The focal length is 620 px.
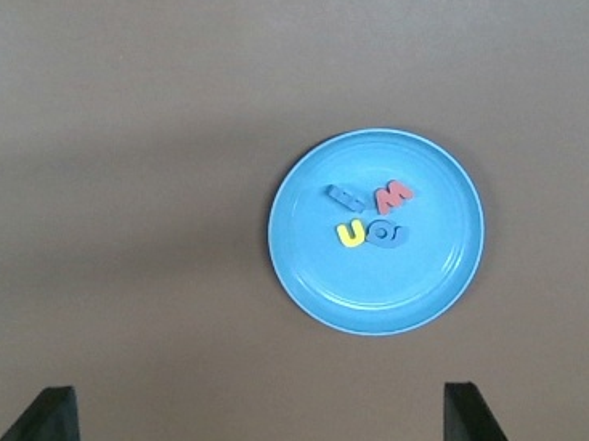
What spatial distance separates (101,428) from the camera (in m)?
0.662

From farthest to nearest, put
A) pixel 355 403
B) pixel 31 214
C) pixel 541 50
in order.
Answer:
pixel 355 403, pixel 31 214, pixel 541 50

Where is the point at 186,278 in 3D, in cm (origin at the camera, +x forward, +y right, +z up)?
(61.4, -10.5, -5.5)

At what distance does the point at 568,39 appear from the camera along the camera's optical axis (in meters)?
0.542

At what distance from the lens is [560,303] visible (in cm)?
61.0

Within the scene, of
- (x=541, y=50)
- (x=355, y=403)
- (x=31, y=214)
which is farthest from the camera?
(x=355, y=403)

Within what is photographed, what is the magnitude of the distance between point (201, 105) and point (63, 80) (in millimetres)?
129

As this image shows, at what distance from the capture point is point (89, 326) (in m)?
0.631

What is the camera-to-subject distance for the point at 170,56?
1.828ft

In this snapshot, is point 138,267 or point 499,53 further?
point 138,267

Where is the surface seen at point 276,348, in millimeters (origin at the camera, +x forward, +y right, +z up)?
(632, -18, -127)

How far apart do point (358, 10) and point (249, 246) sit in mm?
243

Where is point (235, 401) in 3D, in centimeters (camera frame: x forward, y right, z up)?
(64.9, -6.0, -18.3)

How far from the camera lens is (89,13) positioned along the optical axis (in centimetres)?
54.8

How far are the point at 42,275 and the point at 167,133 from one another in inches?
7.50

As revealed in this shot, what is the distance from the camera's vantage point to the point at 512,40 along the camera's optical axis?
21.41 inches

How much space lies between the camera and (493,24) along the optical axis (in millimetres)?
541

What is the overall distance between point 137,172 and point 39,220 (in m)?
0.109

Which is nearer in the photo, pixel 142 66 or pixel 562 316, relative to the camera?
pixel 142 66

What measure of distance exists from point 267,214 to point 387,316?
0.498ft

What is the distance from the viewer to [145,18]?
54.8 centimetres

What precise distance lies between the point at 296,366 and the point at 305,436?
80mm
